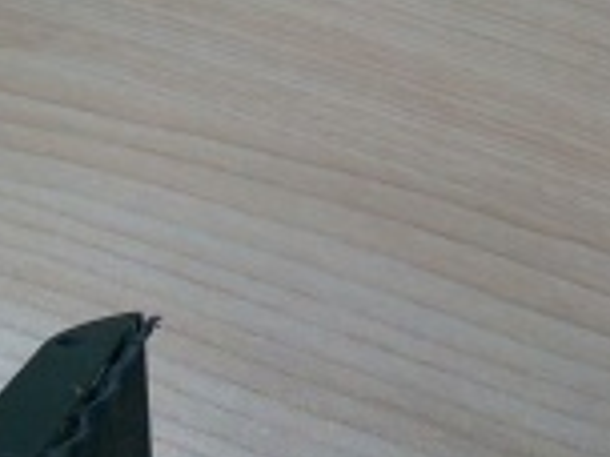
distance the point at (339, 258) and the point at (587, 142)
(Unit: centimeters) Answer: 6.2
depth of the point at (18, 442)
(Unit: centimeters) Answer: 6.9
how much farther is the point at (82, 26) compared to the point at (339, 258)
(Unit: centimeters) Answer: 4.5
